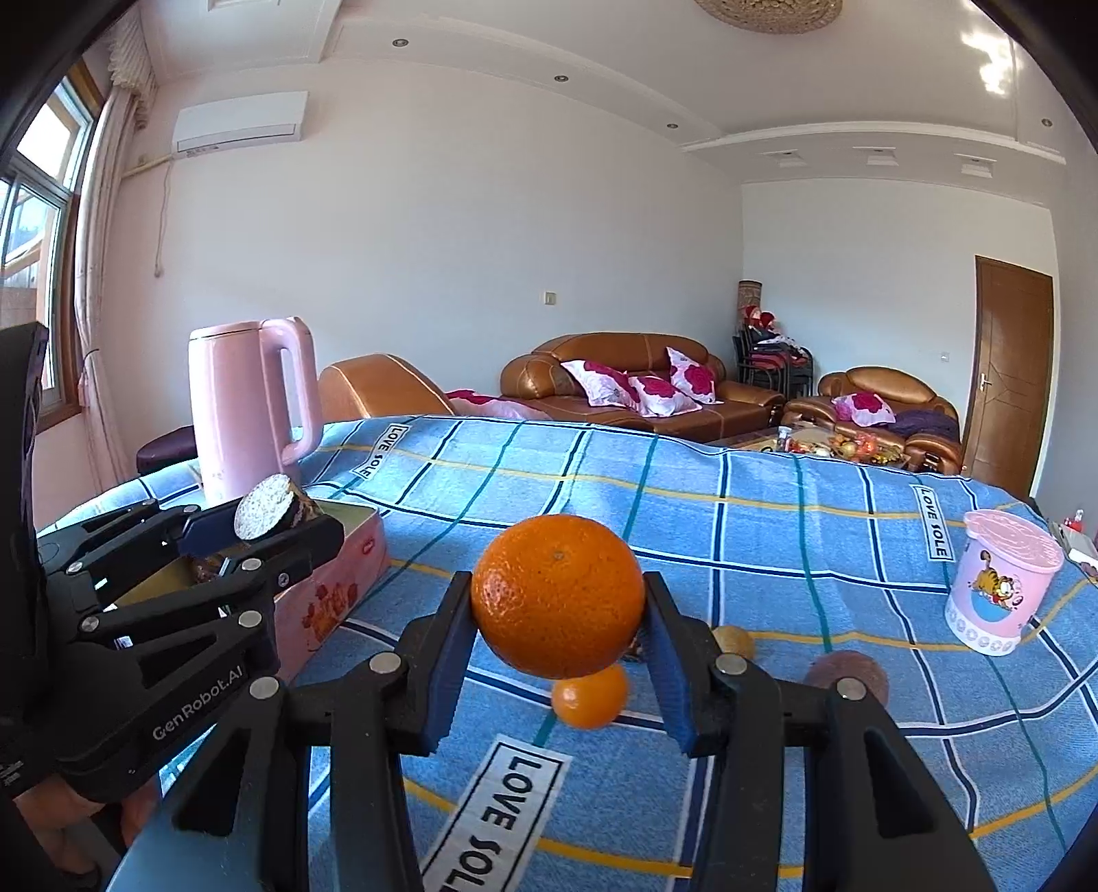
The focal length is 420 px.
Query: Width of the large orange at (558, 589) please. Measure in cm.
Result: 4.5
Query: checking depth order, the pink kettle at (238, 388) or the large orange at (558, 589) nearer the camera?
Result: large orange
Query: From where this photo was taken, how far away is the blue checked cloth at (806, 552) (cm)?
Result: 30.5
